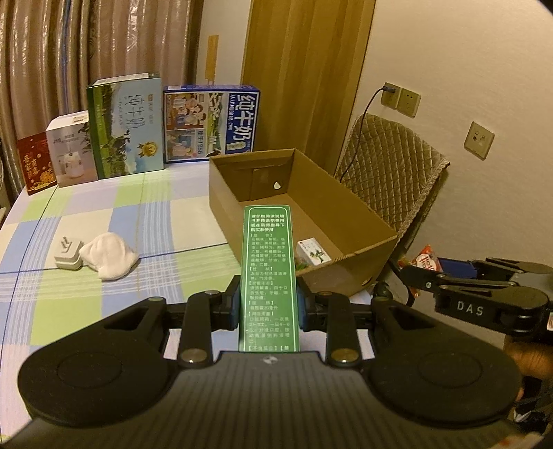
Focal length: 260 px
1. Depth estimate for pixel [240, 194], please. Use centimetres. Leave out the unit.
59.9
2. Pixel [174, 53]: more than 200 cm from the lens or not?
no
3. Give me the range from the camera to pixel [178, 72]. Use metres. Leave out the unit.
1.275
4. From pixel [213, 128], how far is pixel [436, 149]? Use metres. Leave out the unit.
0.701
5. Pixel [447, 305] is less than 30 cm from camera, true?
yes
